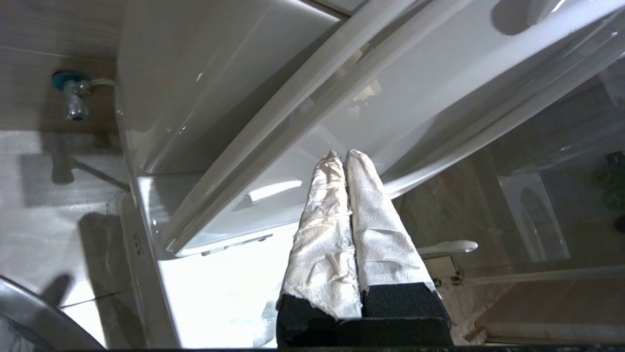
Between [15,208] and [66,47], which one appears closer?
[66,47]

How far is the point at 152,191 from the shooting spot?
0.354 m

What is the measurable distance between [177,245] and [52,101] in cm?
47.8

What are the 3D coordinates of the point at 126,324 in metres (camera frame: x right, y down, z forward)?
(-0.388, 0.290, 0.647)

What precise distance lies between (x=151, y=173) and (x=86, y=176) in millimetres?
472

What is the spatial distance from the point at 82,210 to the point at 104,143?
0.543 ft

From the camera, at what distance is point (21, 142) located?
2.119 ft

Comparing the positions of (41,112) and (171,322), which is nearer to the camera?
(171,322)

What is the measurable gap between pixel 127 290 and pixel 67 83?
416 mm

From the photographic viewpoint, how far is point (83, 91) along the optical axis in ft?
1.734

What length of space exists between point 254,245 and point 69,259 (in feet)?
1.580

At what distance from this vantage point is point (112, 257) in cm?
66.9

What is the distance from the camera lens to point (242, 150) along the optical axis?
222mm

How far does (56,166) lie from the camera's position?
26.41 inches

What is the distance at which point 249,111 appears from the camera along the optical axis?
0.834ft

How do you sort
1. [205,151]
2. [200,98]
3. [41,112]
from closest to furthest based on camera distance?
[200,98]
[205,151]
[41,112]

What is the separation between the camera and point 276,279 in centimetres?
39.9

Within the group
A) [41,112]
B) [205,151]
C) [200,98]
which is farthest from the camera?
[41,112]

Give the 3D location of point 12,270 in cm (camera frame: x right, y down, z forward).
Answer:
(-55.8, 16.1, 58.1)

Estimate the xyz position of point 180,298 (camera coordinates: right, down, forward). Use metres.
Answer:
(-0.143, 0.123, 0.338)

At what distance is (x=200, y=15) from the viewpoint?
0.195 metres

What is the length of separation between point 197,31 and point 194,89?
3.8 cm

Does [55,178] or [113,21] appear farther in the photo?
[55,178]
